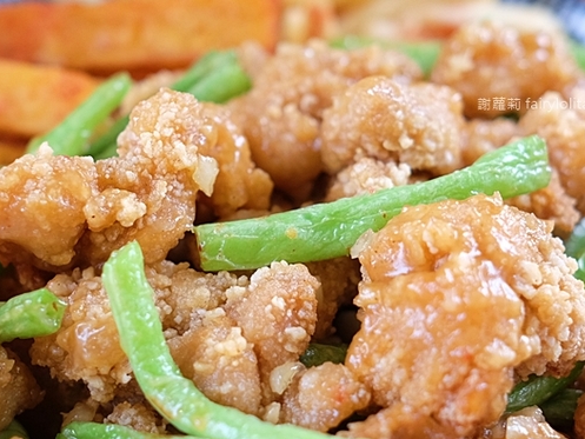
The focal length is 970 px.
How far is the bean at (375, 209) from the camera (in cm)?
19.3
